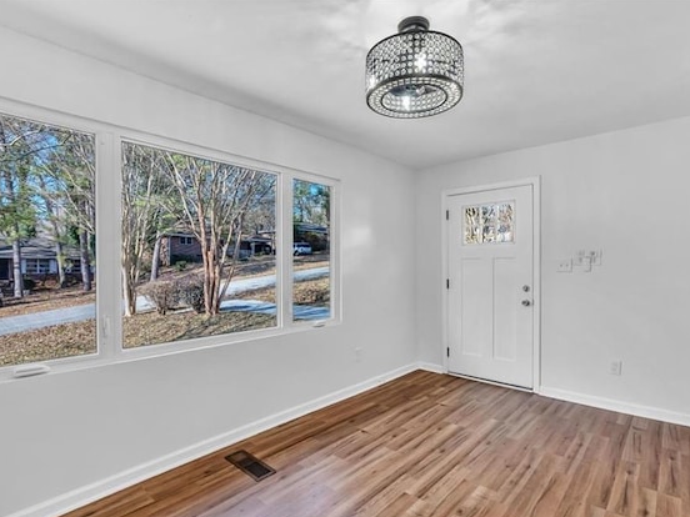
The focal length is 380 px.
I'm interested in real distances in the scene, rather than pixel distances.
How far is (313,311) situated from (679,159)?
3.15m

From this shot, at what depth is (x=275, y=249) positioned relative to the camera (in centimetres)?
308

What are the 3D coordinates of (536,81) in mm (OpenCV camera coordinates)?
(1180, -1086, 2309)

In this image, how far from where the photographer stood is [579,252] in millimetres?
3306

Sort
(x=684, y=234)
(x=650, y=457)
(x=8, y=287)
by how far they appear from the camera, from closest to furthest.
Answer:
(x=8, y=287) → (x=650, y=457) → (x=684, y=234)

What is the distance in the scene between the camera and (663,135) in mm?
2915

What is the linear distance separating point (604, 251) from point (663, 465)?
1624 millimetres

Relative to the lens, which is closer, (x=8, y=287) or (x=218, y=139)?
(x=8, y=287)

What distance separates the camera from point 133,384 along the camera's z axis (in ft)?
7.27

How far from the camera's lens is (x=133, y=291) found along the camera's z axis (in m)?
2.32

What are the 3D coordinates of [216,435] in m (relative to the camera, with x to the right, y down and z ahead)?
(-0.86, 1.19, 2.58)

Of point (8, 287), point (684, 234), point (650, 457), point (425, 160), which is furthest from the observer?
point (425, 160)

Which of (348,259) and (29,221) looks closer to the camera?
(29,221)

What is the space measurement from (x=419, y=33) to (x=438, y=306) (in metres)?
3.19

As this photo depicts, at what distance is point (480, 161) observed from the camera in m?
3.95

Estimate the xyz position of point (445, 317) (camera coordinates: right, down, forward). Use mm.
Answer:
(1129, 665, 4221)

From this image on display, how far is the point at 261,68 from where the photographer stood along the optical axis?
7.22ft

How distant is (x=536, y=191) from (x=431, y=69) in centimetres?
248

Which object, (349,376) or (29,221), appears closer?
(29,221)

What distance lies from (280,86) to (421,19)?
3.45 feet

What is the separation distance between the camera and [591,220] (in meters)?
3.24

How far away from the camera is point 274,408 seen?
2938mm

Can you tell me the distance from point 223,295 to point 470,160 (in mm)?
2865
